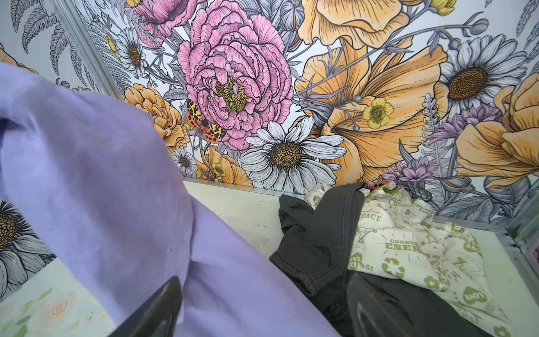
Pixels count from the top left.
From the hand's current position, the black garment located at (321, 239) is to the right.
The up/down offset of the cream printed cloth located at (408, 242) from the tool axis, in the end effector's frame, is 14.4 cm down.
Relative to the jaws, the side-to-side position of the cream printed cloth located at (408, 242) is 24.5 cm right.
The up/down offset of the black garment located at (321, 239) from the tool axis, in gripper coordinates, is 18.1 cm down.
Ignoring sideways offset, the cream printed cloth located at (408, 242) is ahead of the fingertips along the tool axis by 17.3 cm.
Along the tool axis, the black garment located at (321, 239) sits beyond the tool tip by 22.1 cm.
